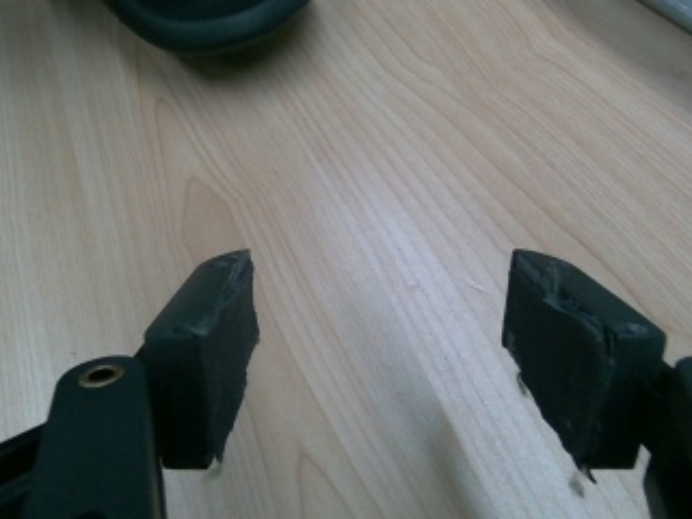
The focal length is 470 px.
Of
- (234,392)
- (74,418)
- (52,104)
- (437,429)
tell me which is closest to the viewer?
(74,418)

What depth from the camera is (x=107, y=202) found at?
8.17 inches

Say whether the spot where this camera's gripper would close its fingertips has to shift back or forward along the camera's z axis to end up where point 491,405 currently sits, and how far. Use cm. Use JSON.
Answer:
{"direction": "forward", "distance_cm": 3.9}

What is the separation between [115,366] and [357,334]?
103mm

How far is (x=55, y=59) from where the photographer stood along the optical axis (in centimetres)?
26.3

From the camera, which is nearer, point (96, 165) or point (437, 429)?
point (437, 429)

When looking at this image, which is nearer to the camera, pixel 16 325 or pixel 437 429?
pixel 437 429

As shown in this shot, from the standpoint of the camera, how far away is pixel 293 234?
191mm

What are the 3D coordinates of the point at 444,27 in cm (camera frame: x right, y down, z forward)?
(5.2, -12.3, 24.7)

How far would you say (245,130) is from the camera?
22.2 cm

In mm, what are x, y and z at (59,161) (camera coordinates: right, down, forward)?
(-137, -47, 223)

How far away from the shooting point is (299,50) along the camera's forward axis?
0.248 meters

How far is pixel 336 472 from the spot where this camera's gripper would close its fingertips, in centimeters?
6.9

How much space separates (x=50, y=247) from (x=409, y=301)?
6.00 inches

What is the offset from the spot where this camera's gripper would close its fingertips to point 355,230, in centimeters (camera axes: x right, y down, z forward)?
(-0.4, -1.8, 7.7)

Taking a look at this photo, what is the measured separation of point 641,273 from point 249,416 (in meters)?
0.147

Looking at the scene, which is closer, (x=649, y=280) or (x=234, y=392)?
(x=234, y=392)

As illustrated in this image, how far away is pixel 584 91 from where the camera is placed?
0.216 metres

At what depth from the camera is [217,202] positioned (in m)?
0.202

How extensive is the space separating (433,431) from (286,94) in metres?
0.170

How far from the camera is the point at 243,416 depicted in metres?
0.157

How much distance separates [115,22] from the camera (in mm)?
275

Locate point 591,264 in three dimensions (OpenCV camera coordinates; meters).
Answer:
(0.090, 0.002, 0.173)

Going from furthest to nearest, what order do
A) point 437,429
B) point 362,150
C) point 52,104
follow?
1. point 52,104
2. point 362,150
3. point 437,429

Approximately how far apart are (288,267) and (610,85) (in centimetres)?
17.1

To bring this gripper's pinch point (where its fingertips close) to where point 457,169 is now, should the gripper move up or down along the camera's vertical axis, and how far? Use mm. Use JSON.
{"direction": "up", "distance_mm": 45}
